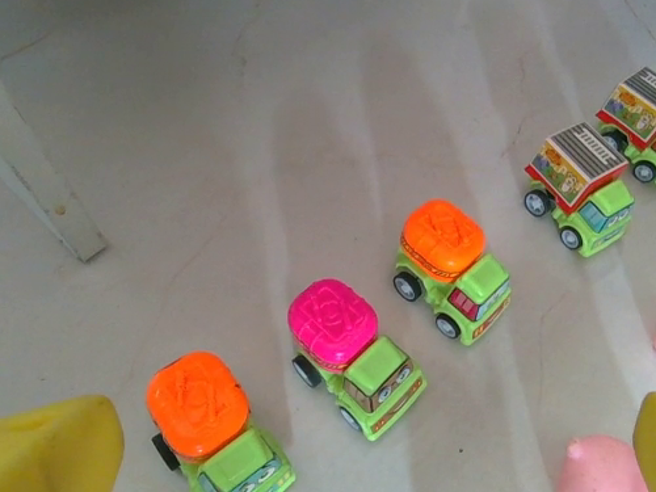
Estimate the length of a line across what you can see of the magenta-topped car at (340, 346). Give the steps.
Physical span ≈ 5.5 cm
Endpoints: (294, 300), (404, 410)
Apparent span = sqrt((404 - 294)^2 + (410 - 300)^2) = 156 px
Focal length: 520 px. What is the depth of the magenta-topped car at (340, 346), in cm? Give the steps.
Distance from the camera = focal length * physical span / apparent span = 520 * 5.5 / 156 = 18.3 cm
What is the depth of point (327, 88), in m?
0.280
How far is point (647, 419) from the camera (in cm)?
9.0
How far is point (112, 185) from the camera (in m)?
0.230
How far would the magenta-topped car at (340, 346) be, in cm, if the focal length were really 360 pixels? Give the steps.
Distance from the camera = focal length * physical span / apparent span = 360 * 5.5 / 156 = 12.7 cm
